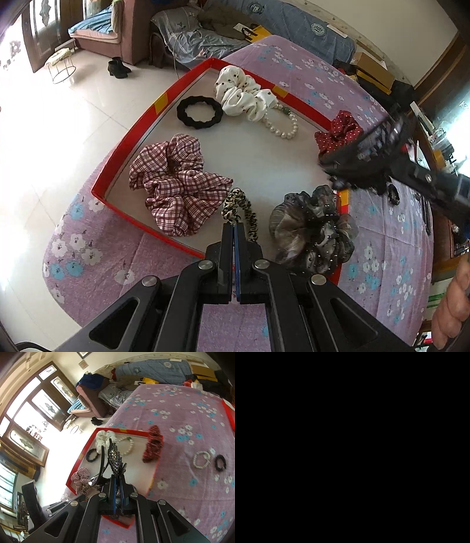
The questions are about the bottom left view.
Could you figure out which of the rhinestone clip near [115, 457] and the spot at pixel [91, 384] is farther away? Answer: spot at pixel [91, 384]
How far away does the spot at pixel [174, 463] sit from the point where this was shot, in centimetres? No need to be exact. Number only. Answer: 21
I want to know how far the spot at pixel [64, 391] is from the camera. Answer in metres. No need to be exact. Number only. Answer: 2.38
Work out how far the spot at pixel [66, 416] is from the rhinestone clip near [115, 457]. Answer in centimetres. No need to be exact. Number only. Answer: 364
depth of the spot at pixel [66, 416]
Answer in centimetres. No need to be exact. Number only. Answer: 288
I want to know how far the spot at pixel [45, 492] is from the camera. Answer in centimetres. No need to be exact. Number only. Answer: 172
